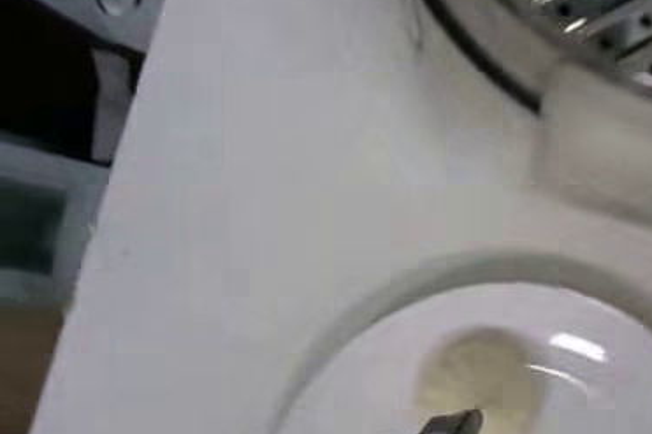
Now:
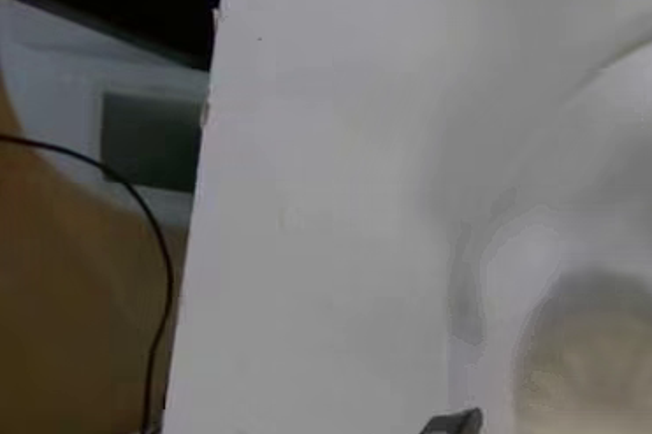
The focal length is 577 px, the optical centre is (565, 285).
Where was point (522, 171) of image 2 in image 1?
[328, 375]
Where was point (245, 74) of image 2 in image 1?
[110, 275]
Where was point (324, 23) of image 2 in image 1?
[184, 243]
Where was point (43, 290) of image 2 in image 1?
out of view
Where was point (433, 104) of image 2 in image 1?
[267, 311]
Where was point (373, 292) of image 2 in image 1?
out of view
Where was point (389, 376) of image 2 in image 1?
out of view
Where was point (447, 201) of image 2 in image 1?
[271, 384]
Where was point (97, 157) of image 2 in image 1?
out of view
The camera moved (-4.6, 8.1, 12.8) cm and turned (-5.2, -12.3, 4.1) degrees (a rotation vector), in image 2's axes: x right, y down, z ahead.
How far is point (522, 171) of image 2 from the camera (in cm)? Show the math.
Same point in image 1: (328, 375)
Lens distortion: small
Without the rotation = (328, 375) rotated by (5.2, 12.3, -4.1) degrees = (469, 329)
Disparity in y = 329 - 171 = 158 px
Pixels from centre = 329 - 285 = 44 px
Depth = (focal length · move down - pixels from centre · move ahead) / disparity = (577 · 8.1 - 44 · 12.8) / 158 = (4673.7 - 563.2) / 158 = 4110.5 / 158 = 26.0 cm
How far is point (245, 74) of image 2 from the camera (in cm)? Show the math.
Same point in image 1: (110, 275)
Lens distortion: small
Without the rotation = (110, 275) rotated by (5.2, 12.3, -4.1) degrees = (282, 251)
Disparity in y = 251 - 74 = 177 px
Pixels from centre = 251 - 285 = -34 px
Depth = (focal length · move down - pixels from centre · move ahead) / disparity = (577 · 8.1 - (-34) · 12.8) / 177 = (4673.7 - (-435.2)) / 177 = 5108.9 / 177 = 28.9 cm
